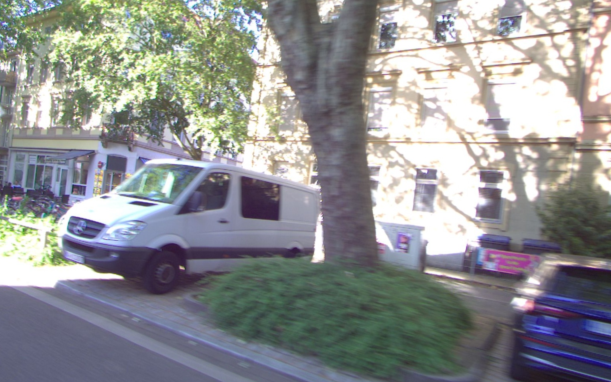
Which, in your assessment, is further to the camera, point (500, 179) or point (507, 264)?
point (500, 179)

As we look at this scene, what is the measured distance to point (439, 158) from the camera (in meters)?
16.2

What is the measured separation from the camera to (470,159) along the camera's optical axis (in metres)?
15.6

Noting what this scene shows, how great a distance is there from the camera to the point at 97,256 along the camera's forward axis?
565 cm

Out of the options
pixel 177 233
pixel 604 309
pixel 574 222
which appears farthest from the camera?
pixel 574 222

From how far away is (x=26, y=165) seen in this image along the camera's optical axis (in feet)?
109

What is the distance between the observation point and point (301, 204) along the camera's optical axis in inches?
374

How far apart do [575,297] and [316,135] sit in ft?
11.4

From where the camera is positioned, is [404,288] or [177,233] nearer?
[404,288]

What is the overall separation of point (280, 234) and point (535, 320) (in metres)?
5.57

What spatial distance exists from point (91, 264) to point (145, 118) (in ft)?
65.7

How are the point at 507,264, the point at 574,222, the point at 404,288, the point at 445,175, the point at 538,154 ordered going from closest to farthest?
the point at 404,288 < the point at 574,222 < the point at 507,264 < the point at 538,154 < the point at 445,175

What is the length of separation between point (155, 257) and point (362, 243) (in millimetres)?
3175

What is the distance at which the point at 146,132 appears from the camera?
25920 mm

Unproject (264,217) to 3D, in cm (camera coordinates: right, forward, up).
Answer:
(-86, 829, -54)

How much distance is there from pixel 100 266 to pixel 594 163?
1510 cm

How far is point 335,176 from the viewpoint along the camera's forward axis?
18.2ft

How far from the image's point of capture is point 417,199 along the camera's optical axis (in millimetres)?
16577

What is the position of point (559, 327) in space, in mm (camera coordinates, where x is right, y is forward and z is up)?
(2450, 3804, -1270)

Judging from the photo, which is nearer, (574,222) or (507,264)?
(574,222)

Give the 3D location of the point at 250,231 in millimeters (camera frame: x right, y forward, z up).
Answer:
(-1099, 7816, -778)

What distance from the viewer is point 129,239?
18.6 feet

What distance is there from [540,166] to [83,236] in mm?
14611
